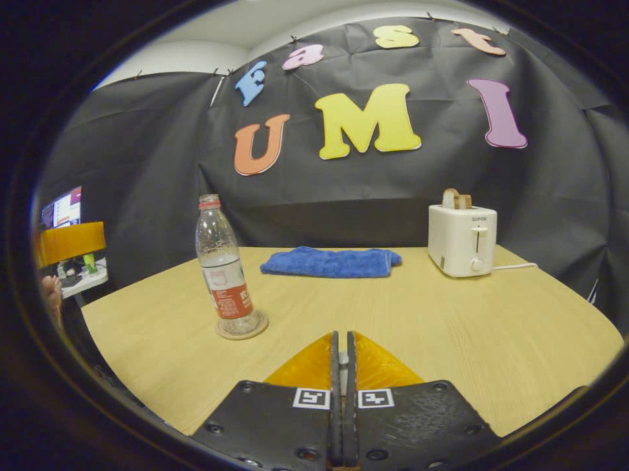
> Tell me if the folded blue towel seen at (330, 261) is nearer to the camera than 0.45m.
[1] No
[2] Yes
[1] No
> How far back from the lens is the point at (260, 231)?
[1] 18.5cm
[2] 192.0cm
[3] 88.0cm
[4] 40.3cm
[3] 88.0cm
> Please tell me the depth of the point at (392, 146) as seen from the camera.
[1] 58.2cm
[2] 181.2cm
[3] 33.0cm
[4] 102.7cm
[1] 58.2cm
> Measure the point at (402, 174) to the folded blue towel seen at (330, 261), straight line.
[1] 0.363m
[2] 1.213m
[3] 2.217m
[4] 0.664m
[1] 0.363m
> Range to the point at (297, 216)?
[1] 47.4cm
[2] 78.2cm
[2] 78.2cm
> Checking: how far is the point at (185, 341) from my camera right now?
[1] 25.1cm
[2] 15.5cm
[1] 25.1cm
